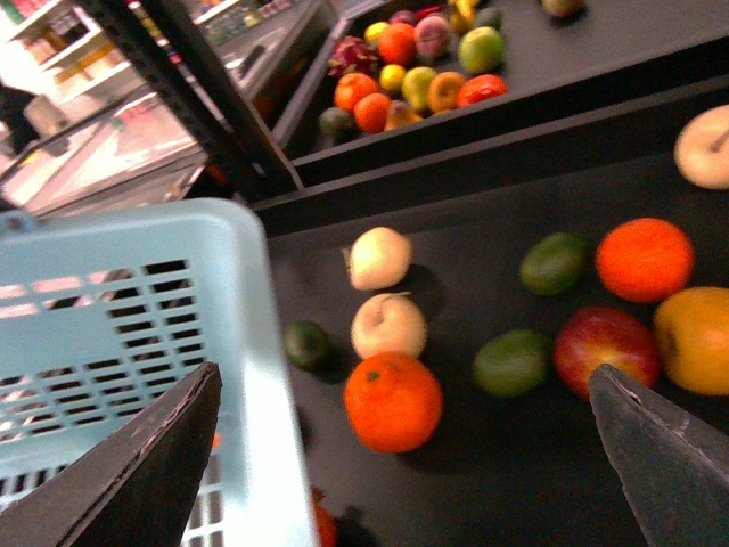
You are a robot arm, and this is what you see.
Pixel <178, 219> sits 0.255 metres from the camera.
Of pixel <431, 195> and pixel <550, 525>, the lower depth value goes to pixel <550, 525>.
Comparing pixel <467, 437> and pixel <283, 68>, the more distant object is pixel <283, 68>.
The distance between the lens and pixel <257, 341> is 0.206 metres.
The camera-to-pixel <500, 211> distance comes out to 0.620 metres.
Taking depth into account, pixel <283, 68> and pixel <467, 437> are 0.990 metres apart.
